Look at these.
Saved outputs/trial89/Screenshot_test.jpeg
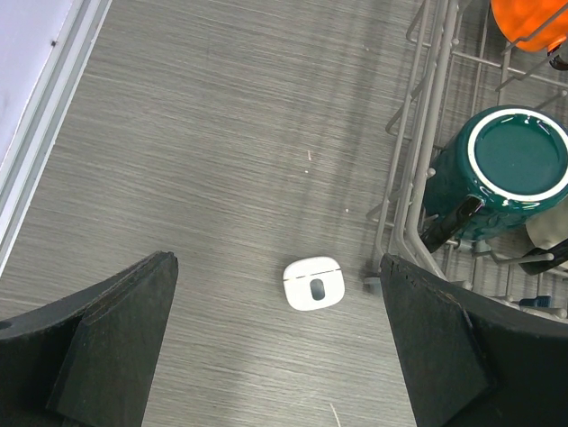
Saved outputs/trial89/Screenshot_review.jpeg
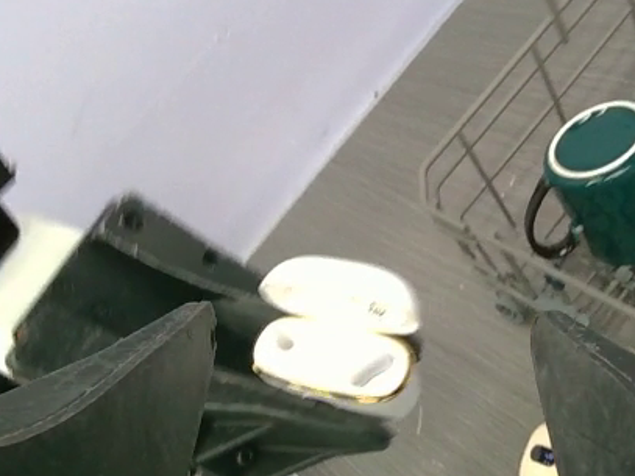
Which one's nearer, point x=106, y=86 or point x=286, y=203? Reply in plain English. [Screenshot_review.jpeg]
Point x=106, y=86 is the nearer one.
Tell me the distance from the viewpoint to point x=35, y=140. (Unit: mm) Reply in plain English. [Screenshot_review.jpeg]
I'd say 632 mm.
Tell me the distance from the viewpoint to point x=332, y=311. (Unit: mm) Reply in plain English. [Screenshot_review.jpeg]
190 mm.
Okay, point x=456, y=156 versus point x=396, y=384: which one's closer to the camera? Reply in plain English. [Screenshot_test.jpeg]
I'd say point x=456, y=156.
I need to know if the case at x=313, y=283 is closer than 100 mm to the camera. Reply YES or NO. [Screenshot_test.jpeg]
NO.
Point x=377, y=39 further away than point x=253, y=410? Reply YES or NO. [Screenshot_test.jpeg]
YES.
